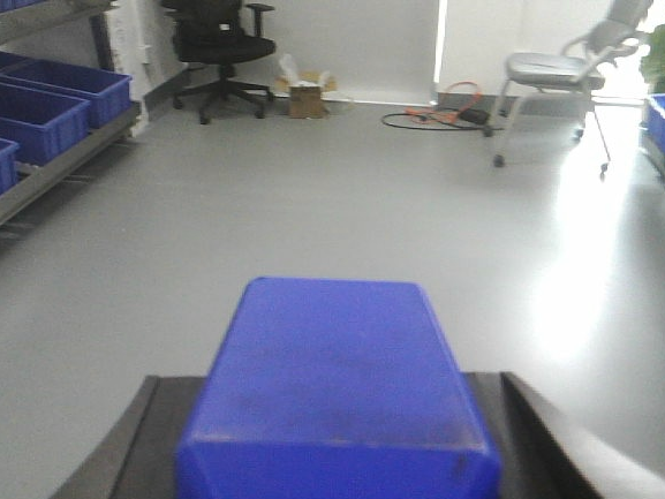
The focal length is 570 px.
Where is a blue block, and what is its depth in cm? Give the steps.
Pixel: (335, 437)
Edges: (190, 415), (480, 415)
Size in the image = 480 − 190 = 290 px
Real size ≈ 4.1 cm
Distance = focal length × real size ÷ size in the image = 570 × 4.1 ÷ 290 = 8.1 cm
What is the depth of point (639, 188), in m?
2.54
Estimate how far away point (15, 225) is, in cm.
229.5
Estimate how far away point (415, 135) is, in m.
3.13
